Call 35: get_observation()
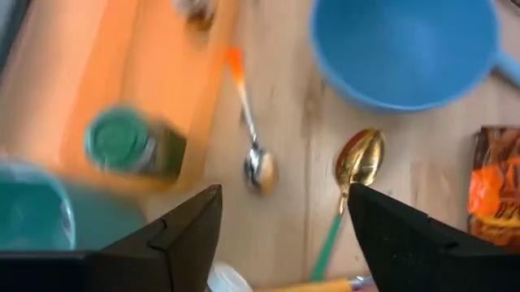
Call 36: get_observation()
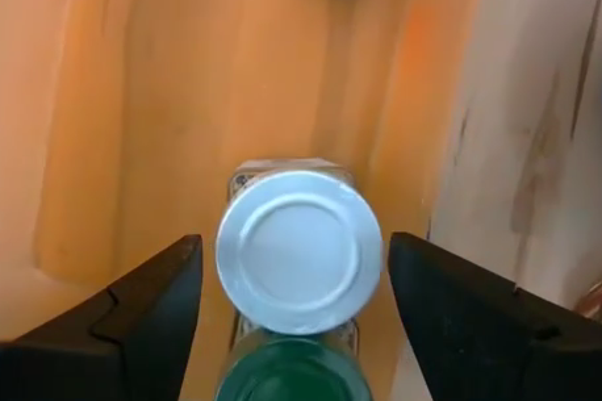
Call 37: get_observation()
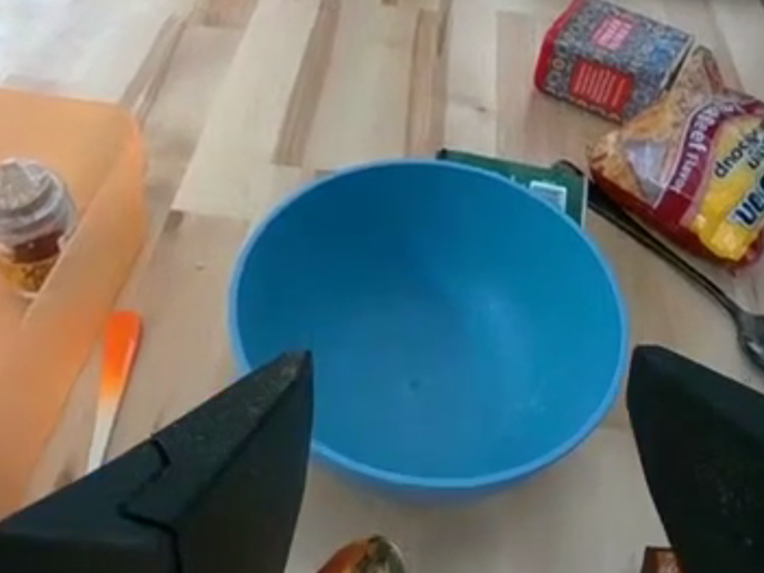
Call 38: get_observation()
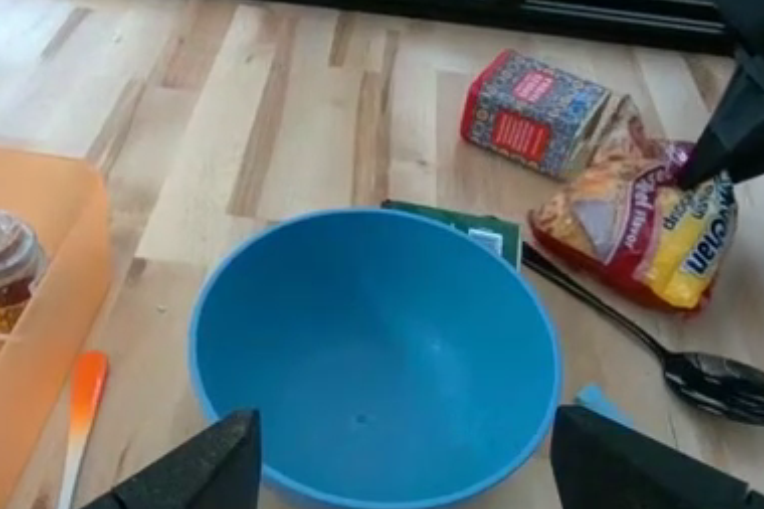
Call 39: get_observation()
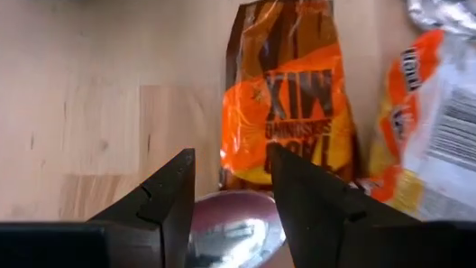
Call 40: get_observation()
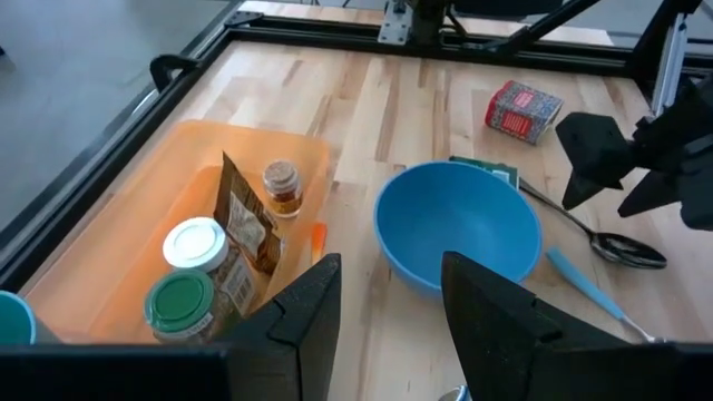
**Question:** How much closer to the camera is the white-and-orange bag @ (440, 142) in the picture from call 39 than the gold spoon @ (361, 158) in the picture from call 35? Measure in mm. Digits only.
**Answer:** 134

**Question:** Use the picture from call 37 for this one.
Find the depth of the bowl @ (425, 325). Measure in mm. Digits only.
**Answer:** 330

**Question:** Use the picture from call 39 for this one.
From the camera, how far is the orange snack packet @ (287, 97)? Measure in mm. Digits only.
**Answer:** 136

